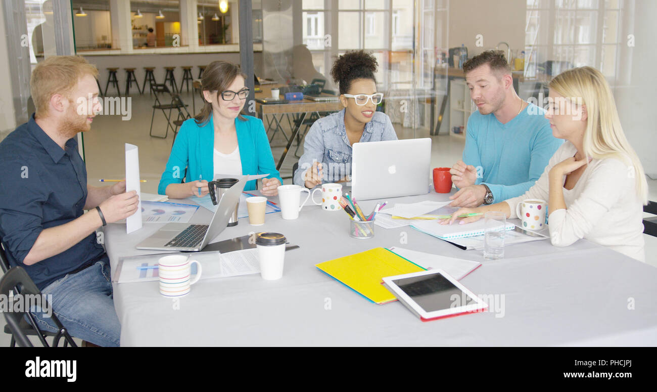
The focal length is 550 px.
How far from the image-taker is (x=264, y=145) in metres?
2.91

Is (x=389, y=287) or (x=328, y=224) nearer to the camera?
(x=389, y=287)

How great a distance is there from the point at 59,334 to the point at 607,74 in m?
5.66

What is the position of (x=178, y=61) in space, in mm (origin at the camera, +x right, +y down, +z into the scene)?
(-1680, -1502, 6137)

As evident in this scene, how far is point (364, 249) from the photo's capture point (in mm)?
1786

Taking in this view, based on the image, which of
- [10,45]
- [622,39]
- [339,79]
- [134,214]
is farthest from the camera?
[622,39]

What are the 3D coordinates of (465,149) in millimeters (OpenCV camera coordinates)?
(735, -250, 2953)

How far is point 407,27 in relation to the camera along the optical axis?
5941mm

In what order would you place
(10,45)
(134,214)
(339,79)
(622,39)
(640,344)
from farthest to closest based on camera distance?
(622,39)
(10,45)
(339,79)
(134,214)
(640,344)

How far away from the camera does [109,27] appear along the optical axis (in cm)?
565

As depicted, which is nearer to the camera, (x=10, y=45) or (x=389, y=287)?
(x=389, y=287)

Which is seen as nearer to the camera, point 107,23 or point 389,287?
point 389,287

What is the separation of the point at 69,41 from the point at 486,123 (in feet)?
11.9

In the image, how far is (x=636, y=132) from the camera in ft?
18.1

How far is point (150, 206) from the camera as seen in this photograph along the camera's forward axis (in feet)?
7.66

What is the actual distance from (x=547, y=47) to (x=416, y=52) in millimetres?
1389

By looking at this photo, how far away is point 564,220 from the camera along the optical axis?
69.8 inches

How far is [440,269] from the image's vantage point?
1.53m

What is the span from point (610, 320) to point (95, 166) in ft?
19.2

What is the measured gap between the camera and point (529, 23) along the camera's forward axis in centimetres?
595

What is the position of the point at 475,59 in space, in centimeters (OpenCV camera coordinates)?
(75, -69, 278)

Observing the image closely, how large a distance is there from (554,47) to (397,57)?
1667 mm

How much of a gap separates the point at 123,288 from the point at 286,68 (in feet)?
13.7
